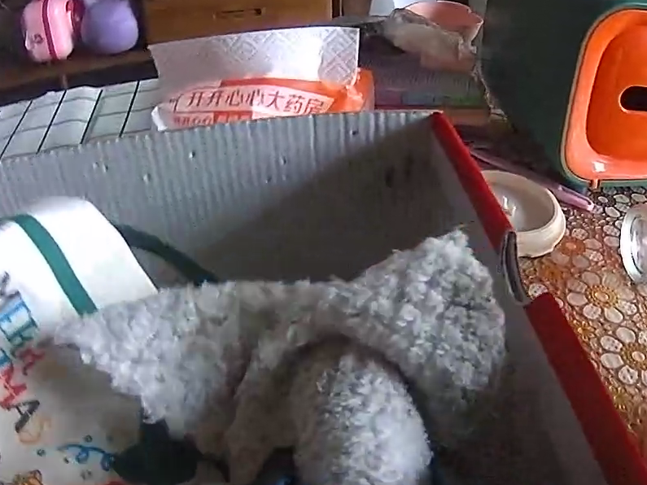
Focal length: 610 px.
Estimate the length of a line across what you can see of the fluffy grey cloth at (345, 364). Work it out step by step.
Real span ≈ 8.3 cm
Endpoints: (208, 453), (487, 273)
Span in the image = √((487 - 208)² + (453 - 273)²) = 332 px
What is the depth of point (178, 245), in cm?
26.3
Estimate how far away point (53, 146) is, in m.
0.44
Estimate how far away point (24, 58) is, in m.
1.47
